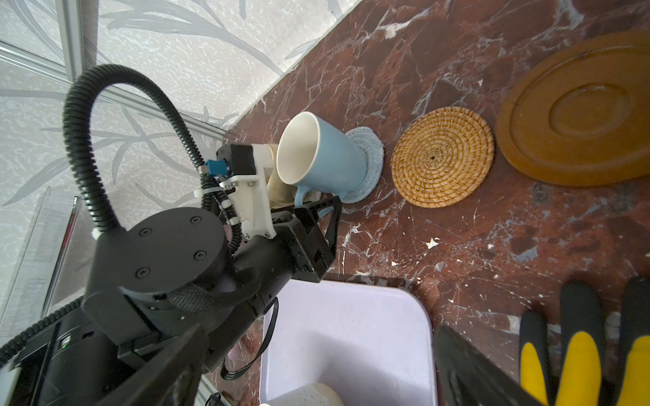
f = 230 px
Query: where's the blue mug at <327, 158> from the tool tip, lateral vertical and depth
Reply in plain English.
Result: To get to the blue mug at <327, 158>: 15 mm to the right, 16 mm up and 188 mm forward.
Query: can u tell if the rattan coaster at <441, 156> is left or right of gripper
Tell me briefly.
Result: Confirmed: right.
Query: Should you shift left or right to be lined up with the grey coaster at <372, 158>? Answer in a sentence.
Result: Pretty sure it's right.
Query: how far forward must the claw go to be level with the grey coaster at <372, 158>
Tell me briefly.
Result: Around 248 mm forward.
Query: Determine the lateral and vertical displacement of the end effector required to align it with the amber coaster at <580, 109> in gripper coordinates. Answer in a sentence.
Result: To center the amber coaster at <580, 109> on the tool axis, the gripper moves 206 mm to the right and 70 mm up.
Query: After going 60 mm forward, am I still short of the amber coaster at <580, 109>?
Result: Yep.
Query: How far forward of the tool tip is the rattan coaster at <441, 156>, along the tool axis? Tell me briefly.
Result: 183 mm from the fingertips.
